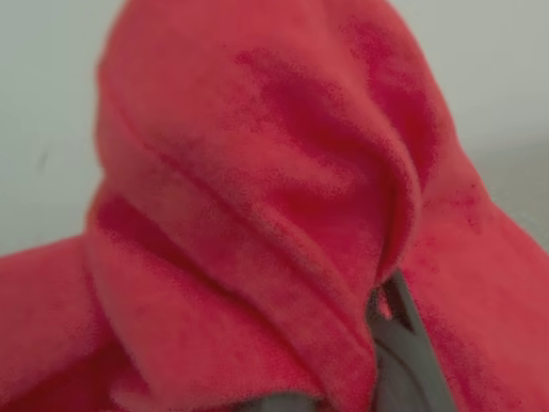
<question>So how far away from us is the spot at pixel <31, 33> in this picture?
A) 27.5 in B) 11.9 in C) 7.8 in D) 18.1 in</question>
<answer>B</answer>
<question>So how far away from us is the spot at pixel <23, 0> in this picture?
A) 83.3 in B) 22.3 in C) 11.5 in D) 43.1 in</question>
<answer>C</answer>
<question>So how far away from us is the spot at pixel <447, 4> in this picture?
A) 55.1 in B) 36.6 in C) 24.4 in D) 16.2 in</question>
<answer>D</answer>
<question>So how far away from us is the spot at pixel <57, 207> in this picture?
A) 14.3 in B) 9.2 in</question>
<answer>A</answer>
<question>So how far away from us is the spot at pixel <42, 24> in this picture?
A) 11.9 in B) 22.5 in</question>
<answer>A</answer>
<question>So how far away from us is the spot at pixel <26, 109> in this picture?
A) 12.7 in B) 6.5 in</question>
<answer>A</answer>
